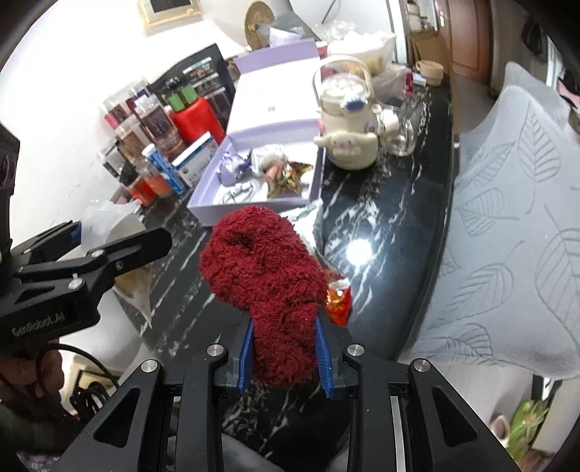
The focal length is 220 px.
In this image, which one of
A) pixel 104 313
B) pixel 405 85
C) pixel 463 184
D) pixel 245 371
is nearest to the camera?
pixel 245 371

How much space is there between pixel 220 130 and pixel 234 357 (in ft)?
1.921

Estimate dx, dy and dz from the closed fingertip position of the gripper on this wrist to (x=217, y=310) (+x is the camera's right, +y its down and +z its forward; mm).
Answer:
(-103, 57, 188)

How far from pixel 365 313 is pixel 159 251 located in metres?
0.237

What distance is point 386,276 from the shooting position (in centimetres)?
27.1

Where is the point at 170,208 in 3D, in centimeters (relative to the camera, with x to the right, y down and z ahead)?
(-27.6, -9.6, 48.3)

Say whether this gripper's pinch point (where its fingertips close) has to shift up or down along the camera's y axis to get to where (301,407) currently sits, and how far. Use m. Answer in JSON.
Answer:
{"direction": "down", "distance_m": 0.157}

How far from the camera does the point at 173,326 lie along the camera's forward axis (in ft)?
1.064

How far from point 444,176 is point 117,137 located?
0.802m

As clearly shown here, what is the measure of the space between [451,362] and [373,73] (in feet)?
1.949

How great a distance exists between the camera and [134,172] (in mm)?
449

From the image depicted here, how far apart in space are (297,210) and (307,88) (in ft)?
1.049

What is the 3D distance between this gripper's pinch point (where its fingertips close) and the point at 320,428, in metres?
0.197

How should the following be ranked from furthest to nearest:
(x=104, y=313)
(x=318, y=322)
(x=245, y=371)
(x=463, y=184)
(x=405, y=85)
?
(x=104, y=313) → (x=405, y=85) → (x=463, y=184) → (x=318, y=322) → (x=245, y=371)

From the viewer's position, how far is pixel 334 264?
30.1 centimetres

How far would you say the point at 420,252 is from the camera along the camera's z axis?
27.1cm

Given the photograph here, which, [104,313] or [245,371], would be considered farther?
[104,313]

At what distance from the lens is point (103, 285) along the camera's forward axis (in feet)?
0.253

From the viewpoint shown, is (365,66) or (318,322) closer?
(318,322)

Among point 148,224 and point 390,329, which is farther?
point 148,224

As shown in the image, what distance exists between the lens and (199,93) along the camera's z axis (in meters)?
0.471

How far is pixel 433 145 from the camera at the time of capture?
1.160 ft

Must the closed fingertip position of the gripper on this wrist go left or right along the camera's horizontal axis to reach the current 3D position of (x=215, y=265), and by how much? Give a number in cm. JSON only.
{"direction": "left", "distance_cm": 3.8}

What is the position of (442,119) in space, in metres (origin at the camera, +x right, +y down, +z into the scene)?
(0.392, -0.319, 0.386)

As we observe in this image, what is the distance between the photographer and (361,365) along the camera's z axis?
67 millimetres

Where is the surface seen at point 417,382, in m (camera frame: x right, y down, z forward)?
(0.043, 0.045, 0.054)

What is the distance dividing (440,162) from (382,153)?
11.9 cm
